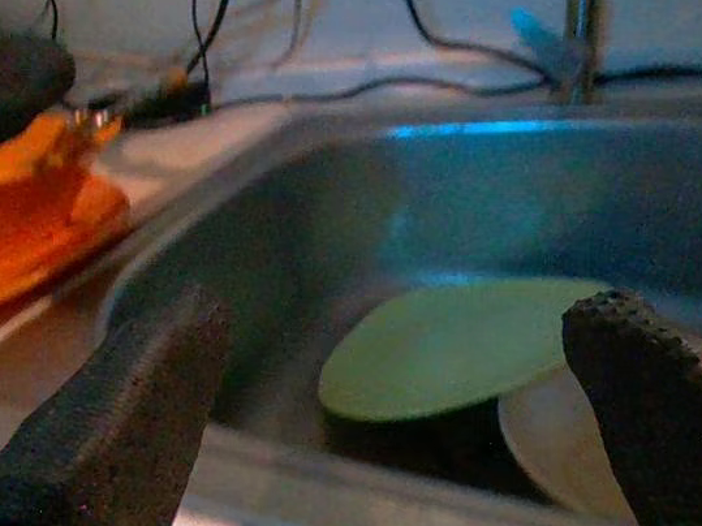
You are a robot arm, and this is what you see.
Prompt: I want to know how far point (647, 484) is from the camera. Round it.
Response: The depth is 3 inches.

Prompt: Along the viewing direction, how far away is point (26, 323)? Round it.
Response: The camera is 11 inches from point (26, 323).

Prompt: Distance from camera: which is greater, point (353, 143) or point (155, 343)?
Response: My answer is point (353, 143).

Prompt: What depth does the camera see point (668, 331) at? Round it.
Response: It's about 3 inches away.

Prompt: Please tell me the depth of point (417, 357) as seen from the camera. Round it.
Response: Approximately 17 inches.

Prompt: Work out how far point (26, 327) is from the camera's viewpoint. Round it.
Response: About 11 inches from the camera.

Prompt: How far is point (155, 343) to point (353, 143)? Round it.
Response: 17 inches or so.

